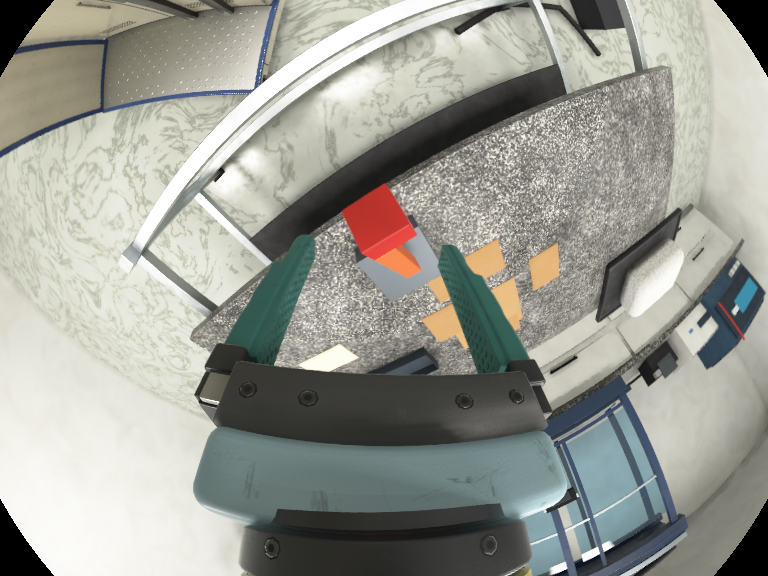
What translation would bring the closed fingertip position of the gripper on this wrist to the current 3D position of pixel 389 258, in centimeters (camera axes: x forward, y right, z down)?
(16.3, 1.1, -1.3)

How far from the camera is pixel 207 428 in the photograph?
2475 millimetres

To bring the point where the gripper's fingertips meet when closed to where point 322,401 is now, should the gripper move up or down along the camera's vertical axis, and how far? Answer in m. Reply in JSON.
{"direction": "down", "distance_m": 0.049}

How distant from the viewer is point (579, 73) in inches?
30.82

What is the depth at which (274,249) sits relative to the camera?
3.292 feet

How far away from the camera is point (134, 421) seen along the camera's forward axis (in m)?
1.642

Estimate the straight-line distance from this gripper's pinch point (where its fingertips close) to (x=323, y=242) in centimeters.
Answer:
34.4

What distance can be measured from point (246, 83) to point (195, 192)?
0.427m

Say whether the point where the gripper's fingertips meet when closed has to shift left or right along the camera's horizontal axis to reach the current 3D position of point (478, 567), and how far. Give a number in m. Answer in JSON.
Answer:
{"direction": "right", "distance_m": 0.017}

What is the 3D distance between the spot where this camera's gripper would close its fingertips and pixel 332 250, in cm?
35.2

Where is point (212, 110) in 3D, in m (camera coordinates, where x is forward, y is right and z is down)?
(0.751, -0.707, -0.732)

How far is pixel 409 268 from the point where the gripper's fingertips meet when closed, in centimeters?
25.4

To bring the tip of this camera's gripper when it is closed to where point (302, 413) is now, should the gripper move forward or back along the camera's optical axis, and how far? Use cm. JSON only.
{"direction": "back", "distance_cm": 11.5}

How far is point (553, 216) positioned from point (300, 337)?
2.313ft

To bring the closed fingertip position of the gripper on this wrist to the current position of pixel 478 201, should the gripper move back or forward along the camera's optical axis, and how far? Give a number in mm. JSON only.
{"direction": "forward", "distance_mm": 312}

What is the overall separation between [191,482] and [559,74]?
4349 millimetres

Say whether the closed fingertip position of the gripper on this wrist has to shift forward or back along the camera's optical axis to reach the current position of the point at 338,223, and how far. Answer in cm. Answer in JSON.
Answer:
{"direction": "forward", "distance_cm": 29.8}

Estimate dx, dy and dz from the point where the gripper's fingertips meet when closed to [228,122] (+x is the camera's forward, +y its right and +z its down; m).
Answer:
(0.182, -0.273, -0.271)

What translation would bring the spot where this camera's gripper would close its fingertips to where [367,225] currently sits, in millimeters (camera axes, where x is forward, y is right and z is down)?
(111, -14, -43)

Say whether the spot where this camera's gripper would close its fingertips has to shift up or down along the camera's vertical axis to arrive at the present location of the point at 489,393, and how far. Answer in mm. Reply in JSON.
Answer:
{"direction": "down", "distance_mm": 51}
